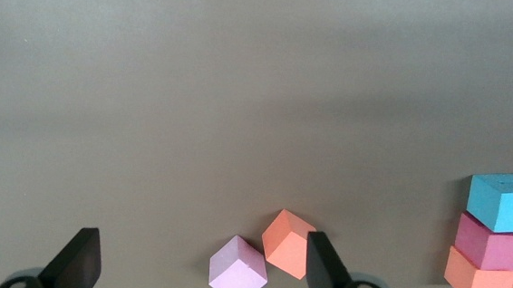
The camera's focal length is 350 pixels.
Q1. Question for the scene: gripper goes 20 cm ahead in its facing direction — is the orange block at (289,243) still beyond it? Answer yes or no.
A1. Yes

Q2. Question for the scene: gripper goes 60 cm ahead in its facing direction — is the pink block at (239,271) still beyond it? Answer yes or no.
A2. No

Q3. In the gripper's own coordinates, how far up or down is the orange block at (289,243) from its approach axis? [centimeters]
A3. The up/down move of the end effector in its own frame that lines it up with the orange block at (289,243) is 14.3 cm down.

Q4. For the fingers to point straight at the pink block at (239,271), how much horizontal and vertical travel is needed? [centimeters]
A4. 3.0 cm to the right and 19.0 cm down to line up with the pink block at (239,271).

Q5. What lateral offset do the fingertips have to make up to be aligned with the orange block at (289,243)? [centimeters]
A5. 9.9 cm to the right, roughly.

